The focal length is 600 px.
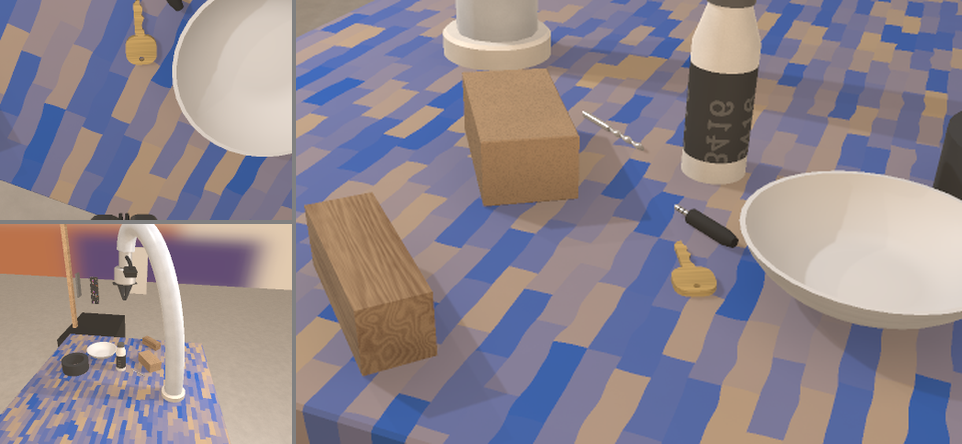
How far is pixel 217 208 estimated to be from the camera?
51.7 cm

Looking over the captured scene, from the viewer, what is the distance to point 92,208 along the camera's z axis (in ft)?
1.70

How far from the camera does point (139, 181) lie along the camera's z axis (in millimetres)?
504

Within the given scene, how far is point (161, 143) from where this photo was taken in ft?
1.59

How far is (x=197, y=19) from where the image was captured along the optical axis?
1.334 feet

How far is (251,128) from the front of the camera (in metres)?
0.46

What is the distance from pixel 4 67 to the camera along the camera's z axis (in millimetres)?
455

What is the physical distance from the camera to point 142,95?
1.528 ft
